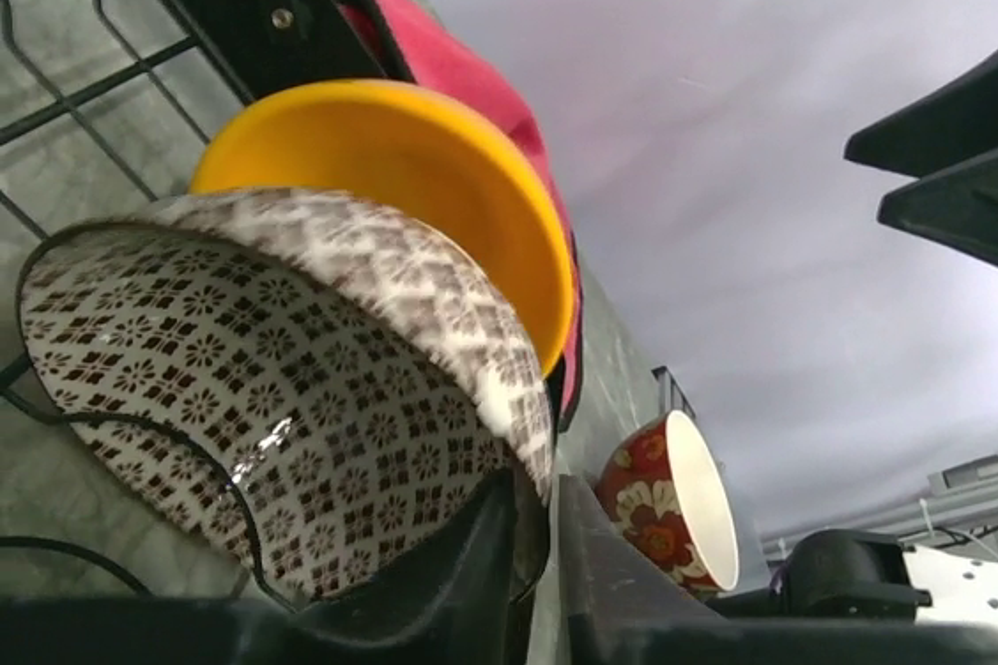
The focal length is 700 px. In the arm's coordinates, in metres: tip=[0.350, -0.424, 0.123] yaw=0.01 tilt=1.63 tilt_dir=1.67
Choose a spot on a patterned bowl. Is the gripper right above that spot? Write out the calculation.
Patterned bowl: pixel (331, 374)
Where the gripper would land: (220, 613)
Offset right in the image ≈ -0.029 m (measured in the arm's xy plane; from this camera angle, the point appears right of the landing spot)
Offset up in the image ≈ 0.036 m
Image right, in the arm's axes = (cos(yaw), sin(yaw)) = (cos(0.01), sin(0.01)) = (1.000, 0.010)
Image up, in the arm's axes = (-sin(yaw), cos(yaw)) = (-0.010, 1.000)
Move = offset right × image right + offset up × image up = -0.029 × (1.000, 0.010) + 0.036 × (-0.010, 1.000) = (-0.029, 0.036) m
New position = tip + move = (0.350, -0.424) + (-0.029, 0.036) = (0.321, -0.388) m
Distance to move = √((-0.029)² + 0.036²) = 0.046 m
Lined up (within 0.02 m)? 0.046 ≥ 0.02, so no
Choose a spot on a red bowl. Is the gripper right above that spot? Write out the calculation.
Red bowl: pixel (662, 494)
Where the gripper would land: (220, 613)
Offset right in the image ≈ 0.192 m
Offset up in the image ≈ 0.150 m
Image right, in the arm's axes = (cos(yaw), sin(yaw)) = (cos(0.01), sin(0.01)) = (1.000, 0.010)
Image up, in the arm's axes = (-sin(yaw), cos(yaw)) = (-0.010, 1.000)
Move = offset right × image right + offset up × image up = 0.192 × (1.000, 0.010) + 0.150 × (-0.010, 1.000) = (0.191, 0.152) m
New position = tip + move = (0.350, -0.424) + (0.191, 0.152) = (0.541, -0.272) m
Distance to move = √(0.191² + 0.152²) = 0.244 m
Lined up (within 0.02 m)? 0.244 ≥ 0.02, so no
